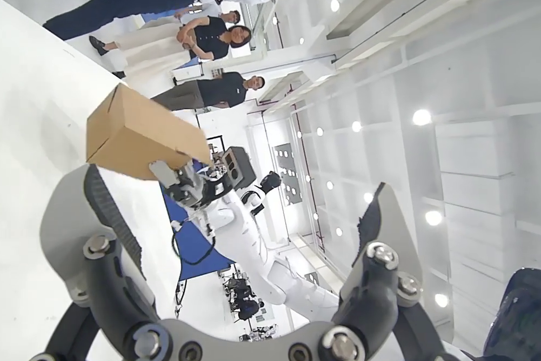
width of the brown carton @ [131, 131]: 14.4 cm
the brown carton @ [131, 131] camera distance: 31.3 cm
